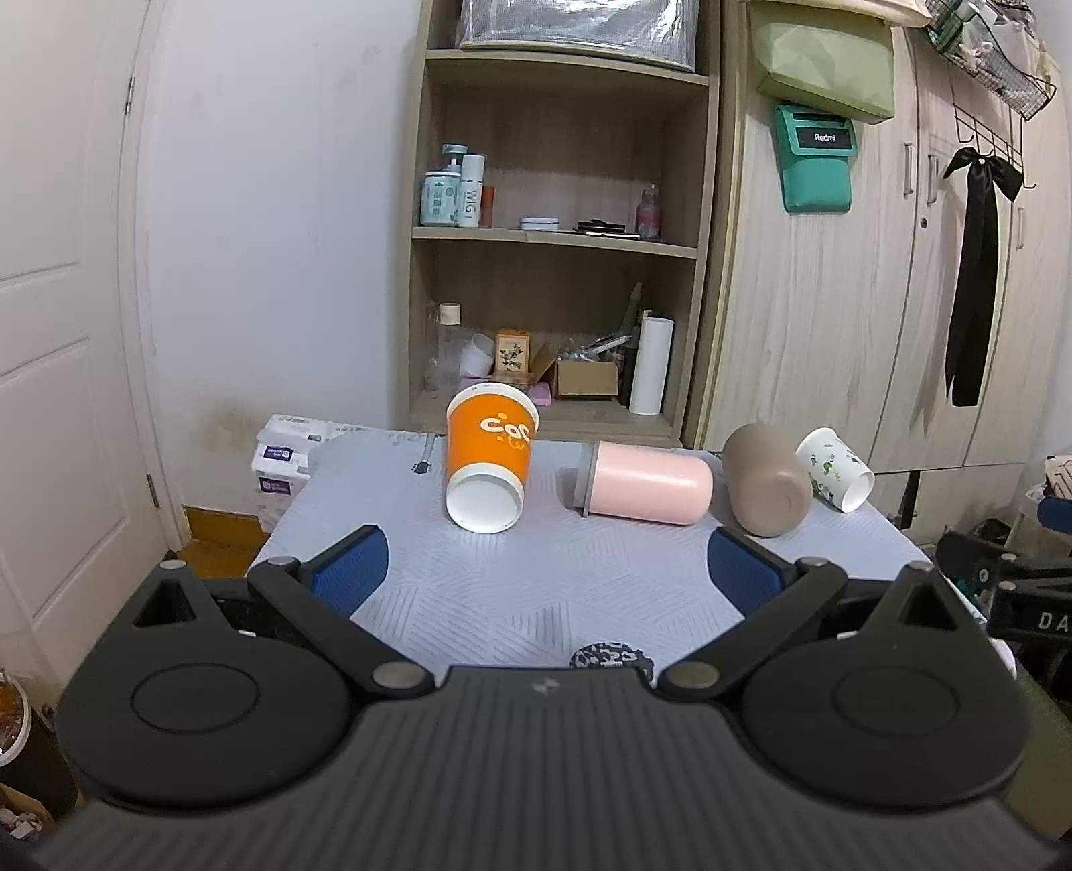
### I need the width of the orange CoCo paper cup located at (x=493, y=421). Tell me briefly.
2.6 inches, roughly.

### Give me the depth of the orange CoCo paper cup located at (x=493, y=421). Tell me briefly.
16.4 inches from the camera.

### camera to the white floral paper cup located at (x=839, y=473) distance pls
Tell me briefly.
17.3 inches from the camera.

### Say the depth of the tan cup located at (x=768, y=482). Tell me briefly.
It's 14.9 inches away.

